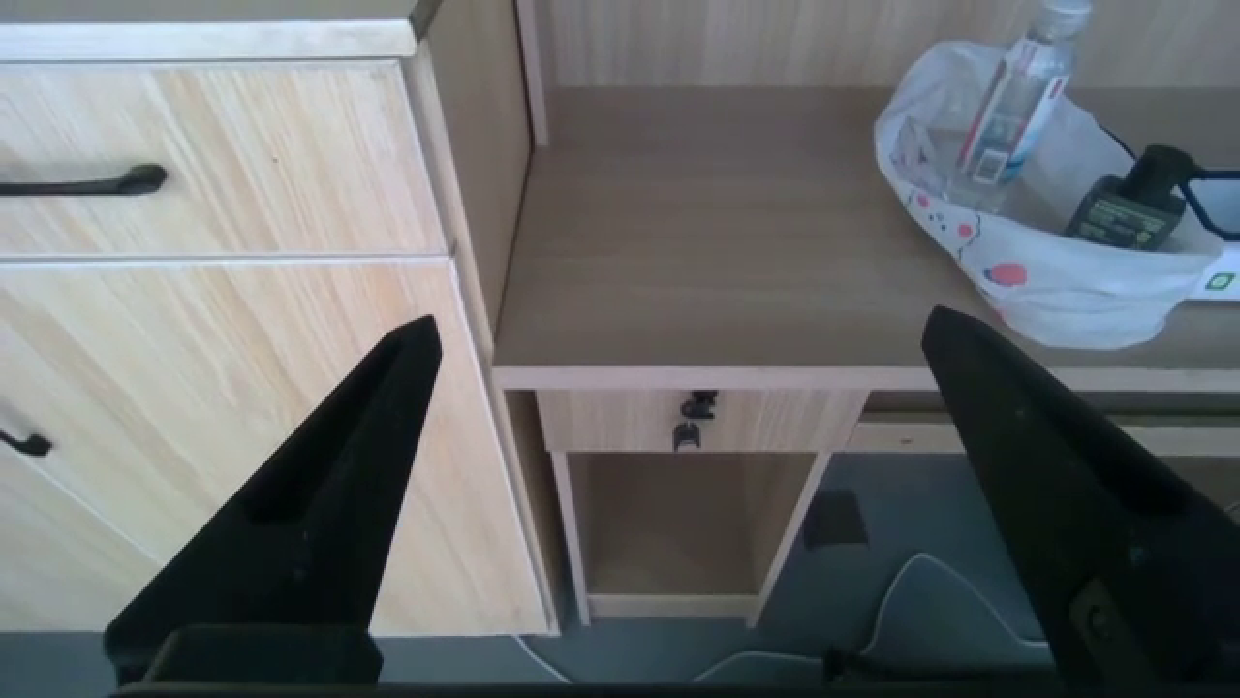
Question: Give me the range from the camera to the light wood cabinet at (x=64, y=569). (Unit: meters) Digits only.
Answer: 0.785

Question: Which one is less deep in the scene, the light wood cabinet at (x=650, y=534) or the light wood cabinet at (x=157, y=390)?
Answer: light wood cabinet at (x=157, y=390)

